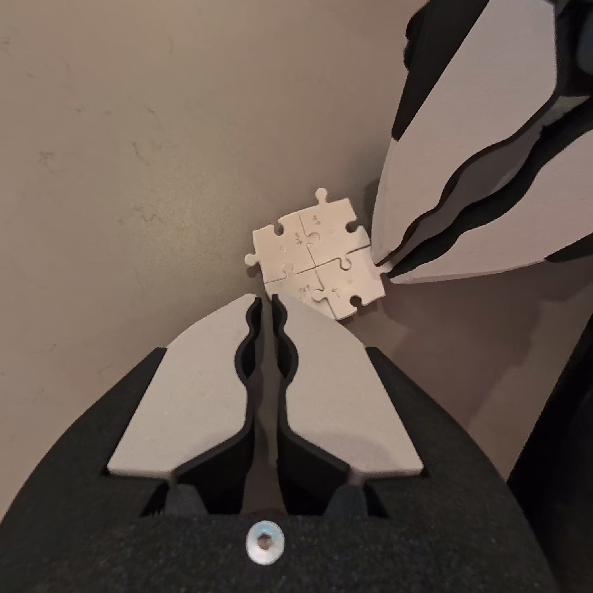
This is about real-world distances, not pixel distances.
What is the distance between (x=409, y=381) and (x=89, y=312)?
0.444 ft

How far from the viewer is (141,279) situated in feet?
0.475

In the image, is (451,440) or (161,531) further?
(451,440)

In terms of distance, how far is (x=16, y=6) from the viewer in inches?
5.99

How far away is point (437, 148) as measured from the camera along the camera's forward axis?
108mm

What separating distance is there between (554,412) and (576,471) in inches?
1.19

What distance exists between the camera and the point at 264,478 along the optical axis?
0.466 feet

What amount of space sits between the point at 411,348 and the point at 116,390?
0.138m

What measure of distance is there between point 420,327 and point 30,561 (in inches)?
6.51

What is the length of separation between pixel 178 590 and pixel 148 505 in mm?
17

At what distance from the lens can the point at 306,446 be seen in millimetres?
66

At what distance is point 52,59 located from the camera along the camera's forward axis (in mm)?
152

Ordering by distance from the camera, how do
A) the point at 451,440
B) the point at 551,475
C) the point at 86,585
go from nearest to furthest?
1. the point at 86,585
2. the point at 451,440
3. the point at 551,475

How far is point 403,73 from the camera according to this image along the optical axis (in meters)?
0.190

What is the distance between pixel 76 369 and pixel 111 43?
0.158m

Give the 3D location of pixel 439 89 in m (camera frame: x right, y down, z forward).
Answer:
(0.040, -0.058, 0.099)

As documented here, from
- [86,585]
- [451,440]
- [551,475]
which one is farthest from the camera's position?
[551,475]

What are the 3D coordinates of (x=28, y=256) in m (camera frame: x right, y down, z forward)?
(-0.121, -0.017, 0.136)

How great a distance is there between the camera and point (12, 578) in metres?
0.041

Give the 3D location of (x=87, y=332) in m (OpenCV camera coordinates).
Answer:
(-0.095, 0.017, 0.136)

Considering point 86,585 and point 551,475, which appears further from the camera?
point 551,475

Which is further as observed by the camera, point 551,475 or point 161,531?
point 551,475

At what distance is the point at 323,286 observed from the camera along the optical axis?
156 millimetres
